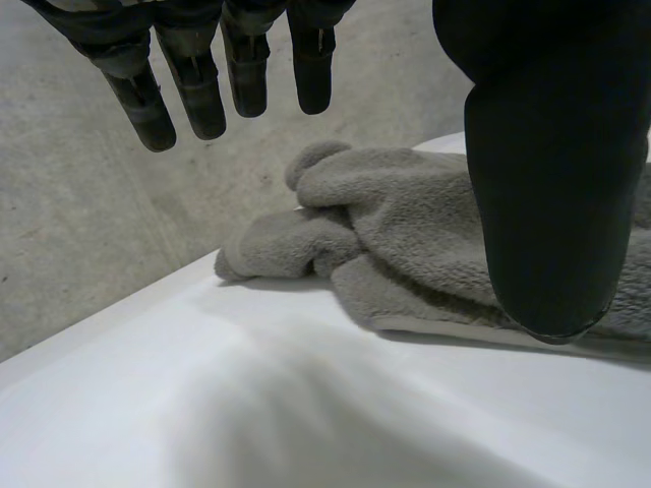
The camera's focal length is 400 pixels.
From the lens, point column 14, row 169 is about 539 mm away.
The distance of point column 86, row 240 from point column 153, row 303 is about 170 mm.
Point column 86, row 240 lies at roughly 590 mm from the camera.
